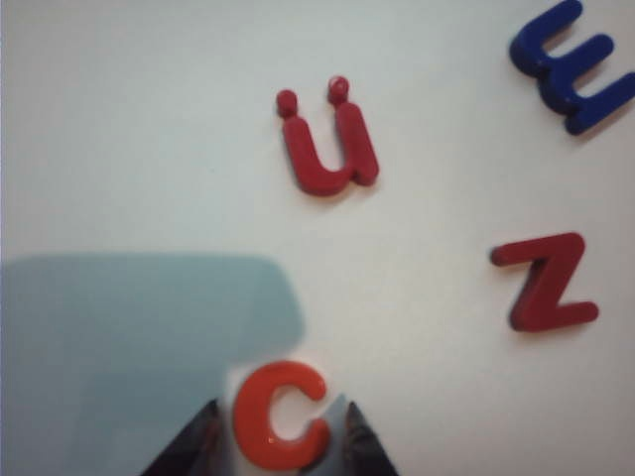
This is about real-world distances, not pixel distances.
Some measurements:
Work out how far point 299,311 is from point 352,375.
A straight line from point 299,311 to point 352,375 would be 20 mm long.

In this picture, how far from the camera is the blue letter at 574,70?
The camera's distance to the blue letter at 574,70 comes out to 121 mm.

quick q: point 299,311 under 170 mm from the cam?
yes

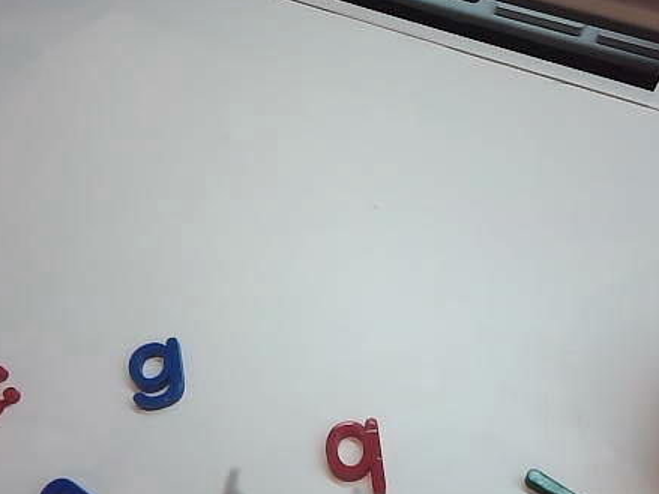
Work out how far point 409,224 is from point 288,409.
A straight line from point 409,224 to point 288,409 would be 119 mm long.

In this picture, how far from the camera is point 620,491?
The camera's distance to point 620,491 comes out to 266 mm.

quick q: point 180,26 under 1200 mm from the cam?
yes

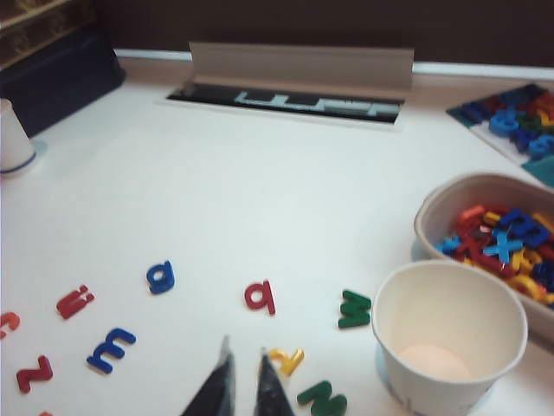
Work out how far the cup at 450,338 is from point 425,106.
A straight line from the cup at 450,338 to point 425,106 would be 343 mm long.

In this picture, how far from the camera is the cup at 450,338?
The camera's distance to the cup at 450,338 comes out to 260 mm.

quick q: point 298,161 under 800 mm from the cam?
yes

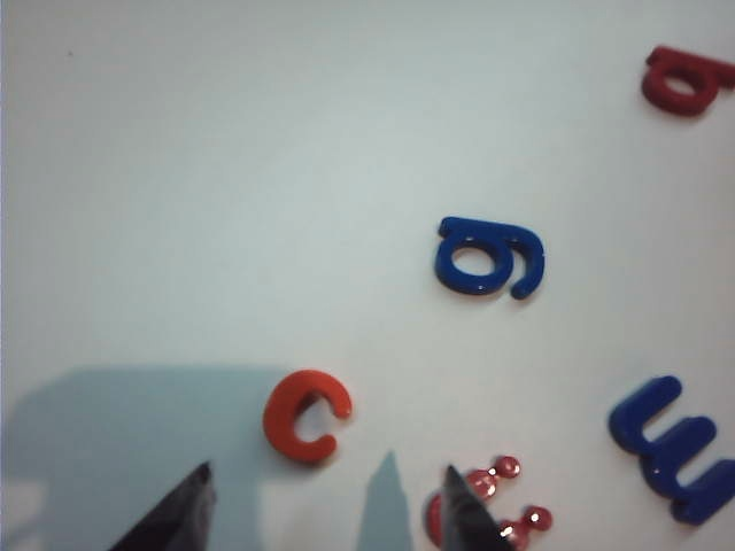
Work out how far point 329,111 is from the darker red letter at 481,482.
A straight line from point 329,111 to the darker red letter at 481,482 would be 124 mm long.

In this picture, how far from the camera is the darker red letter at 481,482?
The camera's distance to the darker red letter at 481,482 comes out to 136 mm.

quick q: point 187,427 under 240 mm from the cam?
yes

